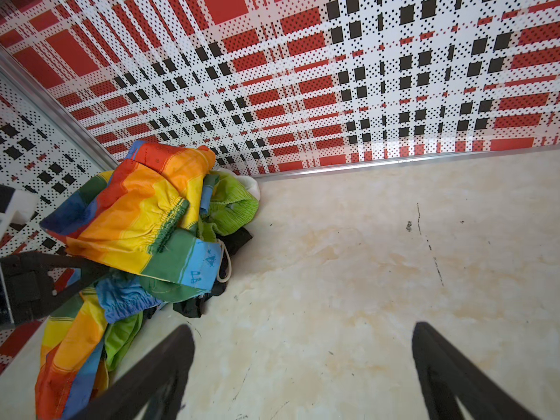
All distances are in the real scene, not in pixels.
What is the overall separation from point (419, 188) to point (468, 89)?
186mm

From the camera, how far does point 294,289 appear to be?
0.38 m

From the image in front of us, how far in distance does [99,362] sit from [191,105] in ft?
1.55

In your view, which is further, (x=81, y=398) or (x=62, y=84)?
(x=62, y=84)

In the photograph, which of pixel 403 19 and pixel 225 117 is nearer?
pixel 403 19

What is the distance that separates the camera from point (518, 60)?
0.33m

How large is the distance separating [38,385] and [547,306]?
2.122ft

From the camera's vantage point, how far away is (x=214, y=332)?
38.7 cm

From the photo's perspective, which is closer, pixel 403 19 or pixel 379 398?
pixel 379 398

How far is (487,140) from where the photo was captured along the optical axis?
1.390 feet

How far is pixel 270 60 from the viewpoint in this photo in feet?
1.45

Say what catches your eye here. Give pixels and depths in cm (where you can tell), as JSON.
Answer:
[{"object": "white drawstring", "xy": [225, 265]}, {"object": "lime-green garment", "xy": [234, 207], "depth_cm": 49.9}, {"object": "rainbow patchwork cloth", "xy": [136, 214], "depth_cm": 36.1}]

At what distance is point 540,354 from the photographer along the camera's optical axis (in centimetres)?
22.3

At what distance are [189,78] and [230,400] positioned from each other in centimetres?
54.0

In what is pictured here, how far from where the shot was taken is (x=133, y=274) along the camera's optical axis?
1.238 ft

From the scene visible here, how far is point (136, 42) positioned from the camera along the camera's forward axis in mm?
479

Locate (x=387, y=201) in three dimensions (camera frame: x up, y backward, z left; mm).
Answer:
(15, -419, -202)

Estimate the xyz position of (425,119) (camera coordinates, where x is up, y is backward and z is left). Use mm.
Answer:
(173, -445, -297)
